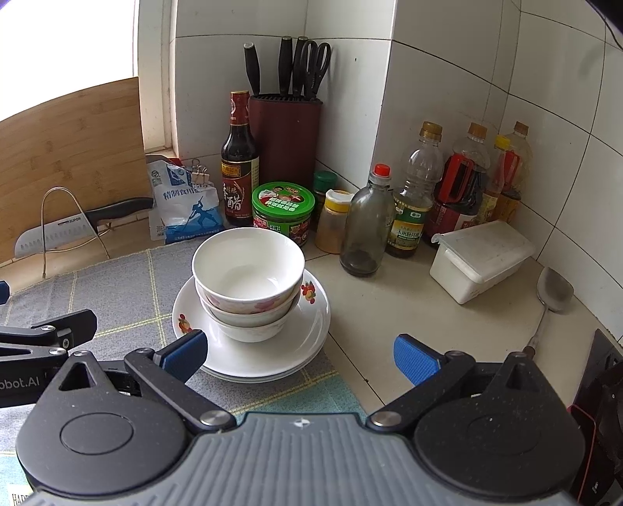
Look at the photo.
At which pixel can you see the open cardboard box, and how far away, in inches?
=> I can't spot any open cardboard box.
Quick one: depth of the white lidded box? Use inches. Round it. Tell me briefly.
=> The estimated depth of the white lidded box from the camera is 15 inches.
